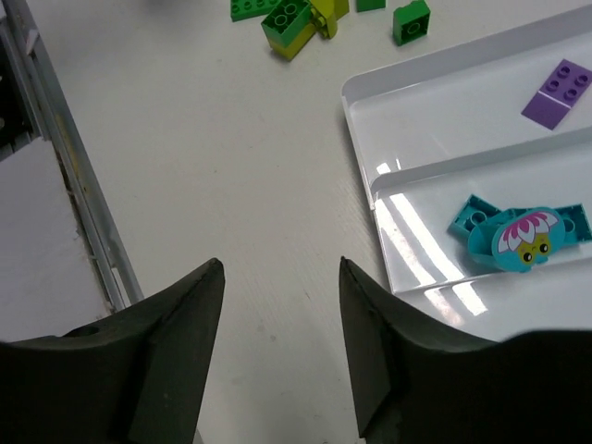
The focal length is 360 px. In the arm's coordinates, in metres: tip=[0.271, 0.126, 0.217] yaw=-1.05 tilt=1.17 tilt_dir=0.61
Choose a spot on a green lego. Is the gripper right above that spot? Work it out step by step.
Green lego: at (290, 16)
Where the gripper would land: (333, 301)
Gap right in the image ~ -0.034 m
Gap up in the image ~ 0.294 m
Image right, in the arm's axes = (cos(yaw), sin(yaw)) = (cos(-1.05), sin(-1.05)) = (0.498, -0.867)
Image up, in the arm's axes = (-sin(yaw), cos(yaw)) = (0.867, 0.498)
Move = gap right * image right + gap up * image up = -0.034 * (0.498, -0.867) + 0.294 * (0.867, 0.498) = (0.238, 0.176) m
Goal = tip + move = (0.271, 0.126) + (0.238, 0.176) = (0.509, 0.302) m
Distance to move = sqrt(0.238**2 + 0.176**2) = 0.296 m
Lined up (within 0.02 m)? 0.296 >= 0.02, so no
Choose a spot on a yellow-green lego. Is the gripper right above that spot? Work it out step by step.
Yellow-green lego: at (289, 53)
Where the gripper would land: (333, 301)
Gap right in the image ~ -0.042 m
Gap up in the image ~ 0.272 m
Image right, in the arm's axes = (cos(yaw), sin(yaw)) = (cos(-1.05), sin(-1.05)) = (0.498, -0.867)
Image up, in the arm's axes = (-sin(yaw), cos(yaw)) = (0.867, 0.498)
Move = gap right * image right + gap up * image up = -0.042 * (0.498, -0.867) + 0.272 * (0.867, 0.498) = (0.215, 0.172) m
Goal = tip + move = (0.271, 0.126) + (0.215, 0.172) = (0.486, 0.298) m
Distance to move = sqrt(0.215**2 + 0.172**2) = 0.275 m
Lined up (within 0.02 m)? 0.275 >= 0.02, so no
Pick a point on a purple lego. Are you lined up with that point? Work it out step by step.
Purple lego: at (570, 79)
Where the gripper would land: (333, 301)
Gap right in the image ~ 0.219 m
Gap up in the image ~ 0.191 m
Image right, in the arm's axes = (cos(yaw), sin(yaw)) = (cos(-1.05), sin(-1.05)) = (0.498, -0.867)
Image up, in the arm's axes = (-sin(yaw), cos(yaw)) = (0.867, 0.498)
Move = gap right * image right + gap up * image up = 0.219 * (0.498, -0.867) + 0.191 * (0.867, 0.498) = (0.275, -0.095) m
Goal = tip + move = (0.271, 0.126) + (0.275, -0.095) = (0.546, 0.031) m
Distance to move = sqrt(0.275**2 + (-0.095)**2) = 0.291 m
Lined up (within 0.02 m)? 0.291 >= 0.02, so no
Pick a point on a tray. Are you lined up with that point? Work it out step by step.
Tray: at (442, 136)
Where the gripper would land: (333, 301)
Gap right in the image ~ 0.111 m
Gap up in the image ~ 0.158 m
Image right, in the arm's axes = (cos(yaw), sin(yaw)) = (cos(-1.05), sin(-1.05)) = (0.498, -0.867)
Image up, in the arm's axes = (-sin(yaw), cos(yaw)) = (0.867, 0.498)
Move = gap right * image right + gap up * image up = 0.111 * (0.498, -0.867) + 0.158 * (0.867, 0.498) = (0.192, -0.018) m
Goal = tip + move = (0.271, 0.126) + (0.192, -0.018) = (0.463, 0.108) m
Distance to move = sqrt(0.192**2 + (-0.018)**2) = 0.193 m
Lined up (within 0.02 m)? 0.193 >= 0.02, so no
